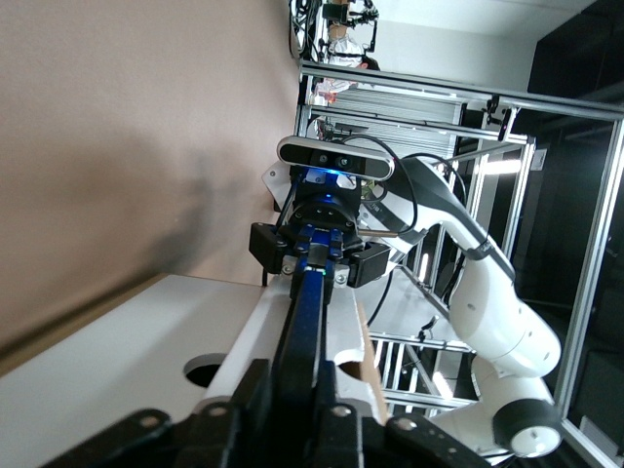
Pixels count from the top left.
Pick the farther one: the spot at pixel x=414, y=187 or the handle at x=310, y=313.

the spot at pixel x=414, y=187

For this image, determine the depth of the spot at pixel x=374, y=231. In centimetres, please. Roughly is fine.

43 centimetres

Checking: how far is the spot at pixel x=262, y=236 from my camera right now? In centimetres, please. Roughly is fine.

31 centimetres

